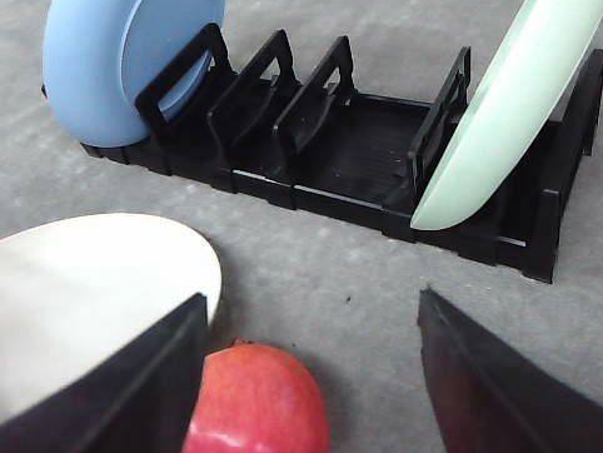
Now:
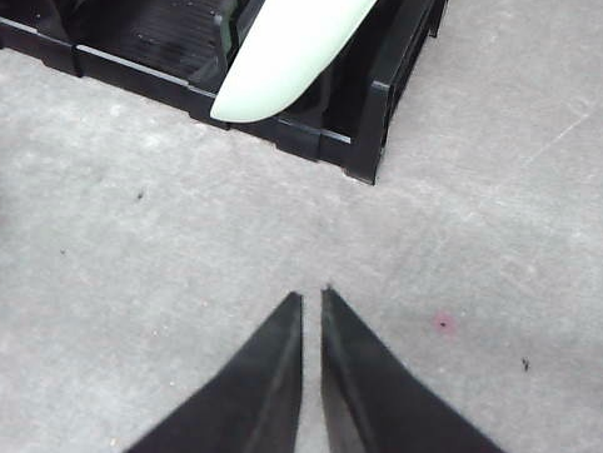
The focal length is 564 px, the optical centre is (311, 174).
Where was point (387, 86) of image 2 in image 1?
[556, 193]
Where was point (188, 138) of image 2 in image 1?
[382, 251]
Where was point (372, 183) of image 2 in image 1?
[549, 282]
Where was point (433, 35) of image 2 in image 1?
[588, 154]
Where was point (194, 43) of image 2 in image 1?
[380, 177]
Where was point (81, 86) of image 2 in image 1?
[296, 217]
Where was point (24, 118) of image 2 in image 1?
[255, 243]
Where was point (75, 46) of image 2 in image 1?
[293, 187]
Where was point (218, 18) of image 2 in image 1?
[410, 153]
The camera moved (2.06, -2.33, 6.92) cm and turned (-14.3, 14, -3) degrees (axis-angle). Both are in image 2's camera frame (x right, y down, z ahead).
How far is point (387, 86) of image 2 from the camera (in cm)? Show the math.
Same point in image 1: (556, 193)
Lens distortion: small
Without the rotation = (556, 193) rotated by (14.3, -14, 3) degrees = (410, 62)
Disparity in y = 62 - 86 = -24 px
Pixels from centre = 62 - 174 = -112 px
Depth = (focal length * move down - pixels from centre * move ahead) / disparity = (564 * (-2.33) - (-112) * 6.92) / (-24) = (-1314.12 - (-775.04)) / (-24) = -539.08 / (-24) = 22.5 cm
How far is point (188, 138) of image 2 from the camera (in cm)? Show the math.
Same point in image 1: (382, 251)
Lens distortion: small
Without the rotation = (382, 251) rotated by (14.3, -14, 3) degrees = (242, 109)
Disparity in x = 242 - 188 = 54 px
Pixels from centre = 242 - 311 = -69 px
Depth = (focal length * move right - pixels from centre * move ahead) / disparity = (564 * 2.06 - (-69) * 6.92) / 54 = (1161.84 - (-477.48)) / 54 = 1639.32 / 54 = 30.4 cm
